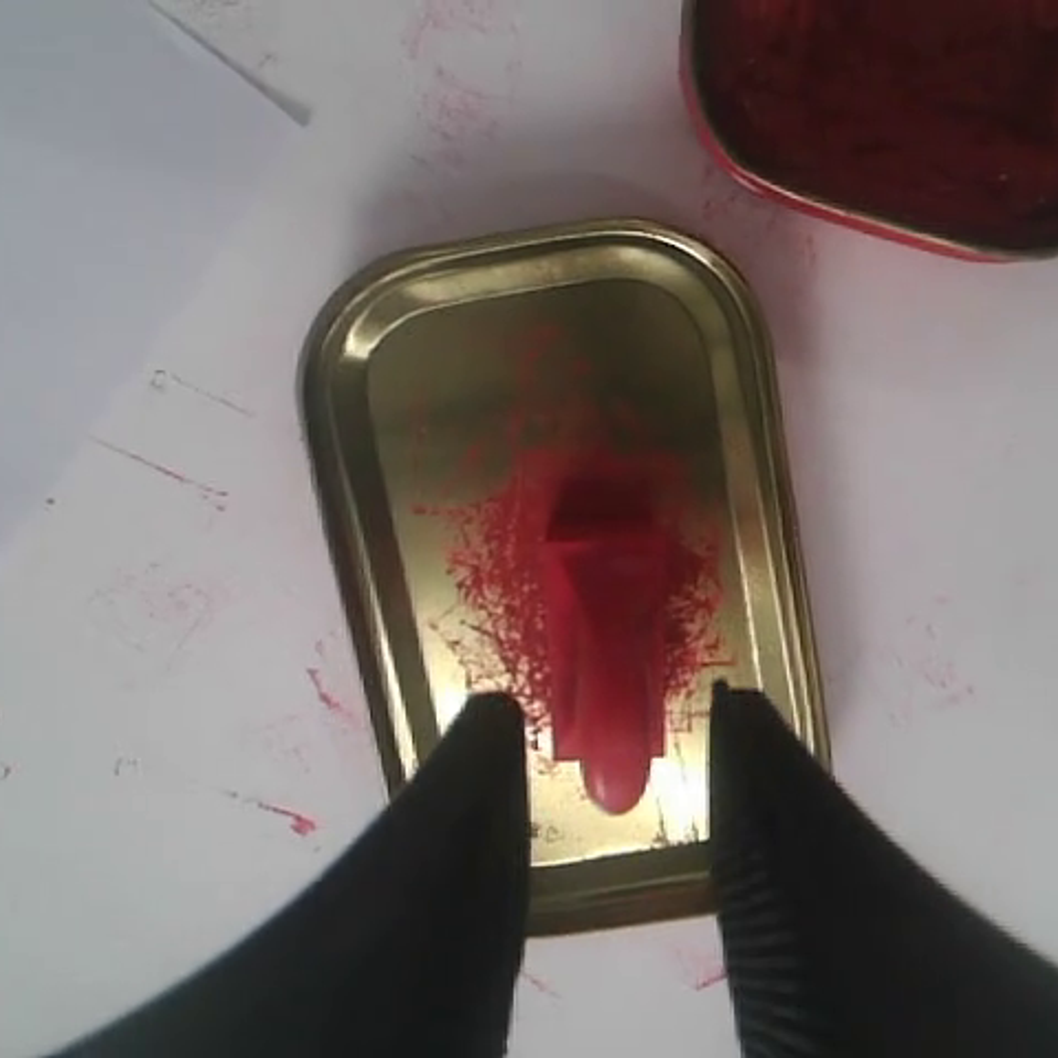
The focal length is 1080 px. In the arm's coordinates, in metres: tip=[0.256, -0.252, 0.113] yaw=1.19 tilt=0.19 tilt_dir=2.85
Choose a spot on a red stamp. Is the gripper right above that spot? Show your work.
Red stamp: at (609, 638)
Where the gripper would land: (616, 601)
Error right in the picture ≈ -0.001 m
Error up in the picture ≈ -0.005 m
Picture right, in the arm's axes = (cos(yaw), sin(yaw)) = (cos(1.19), sin(1.19)) = (0.372, 0.928)
Picture up, in the arm's axes = (-sin(yaw), cos(yaw)) = (-0.928, 0.372)
Move = error right × picture right + error up × picture up = -0.001 × (0.372, 0.928) + (-0.005) × (-0.928, 0.372) = (0.004, -0.003) m
Goal = tip + move = (0.256, -0.252) + (0.004, -0.003) = (0.260, -0.255) m
Distance to move = √(0.004² + (-0.003)²) = 0.005 m
Lined up (within 0.02 m)? 0.005 < 0.02, so yes
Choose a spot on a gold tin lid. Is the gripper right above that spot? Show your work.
Gold tin lid: at (340, 441)
Where the gripper would land: (616, 601)
Error right in the picture ≈ -0.051 m
Error up in the picture ≈ 0.024 m
Picture right, in the arm's axes = (cos(yaw), sin(yaw)) = (cos(1.19), sin(1.19)) = (0.372, 0.928)
Picture up, in the arm's axes = (-sin(yaw), cos(yaw)) = (-0.928, 0.372)
Move = error right × picture right + error up × picture up = -0.051 × (0.372, 0.928) + 0.024 × (-0.928, 0.372) = (-0.041, -0.038) m
Goal = tip + move = (0.256, -0.252) + (-0.041, -0.038) = (0.215, -0.290) m
Distance to move = √((-0.041)² + (-0.038)²) = 0.056 m
Lined up (within 0.02 m)? 0.056 ≥ 0.02, so no
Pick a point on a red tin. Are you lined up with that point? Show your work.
Red tin: at (935, 109)
Where the gripper would land: (616, 601)
Error right in the picture ≈ 0.053 m
Error up in the picture ≈ 0.081 m
Picture right, in the arm's axes = (cos(yaw), sin(yaw)) = (cos(1.19), sin(1.19)) = (0.372, 0.928)
Picture up, in the arm's axes = (-sin(yaw), cos(yaw)) = (-0.928, 0.372)
Move = error right × picture right + error up × picture up = 0.053 × (0.372, 0.928) + 0.081 × (-0.928, 0.372) = (-0.055, 0.079) m
Goal = tip + move = (0.256, -0.252) + (-0.055, 0.079) = (0.201, -0.173) m
Distance to move = √((-0.055)² + 0.079²) = 0.096 m
Lined up (within 0.02 m)? 0.096 ≥ 0.02, so no
